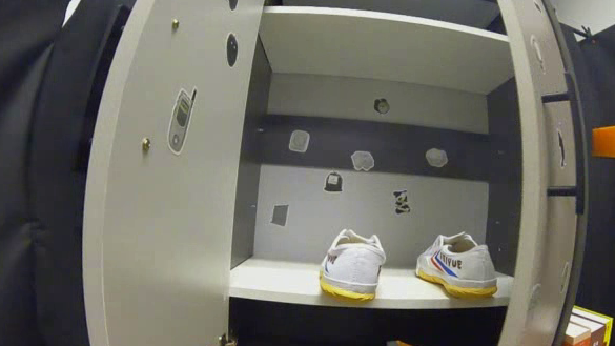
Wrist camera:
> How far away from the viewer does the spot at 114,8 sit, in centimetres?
Its depth is about 85.1 centimetres.
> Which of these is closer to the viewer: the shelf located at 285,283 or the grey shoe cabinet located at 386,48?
The shelf, by the look of it.
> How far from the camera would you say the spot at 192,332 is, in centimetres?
The camera is 27.5 centimetres from the spot at 192,332.
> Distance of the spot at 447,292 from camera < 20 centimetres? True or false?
False.
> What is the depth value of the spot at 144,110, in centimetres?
18.7 centimetres from the camera.
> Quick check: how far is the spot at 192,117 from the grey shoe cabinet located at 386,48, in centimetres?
approx 46.4 centimetres
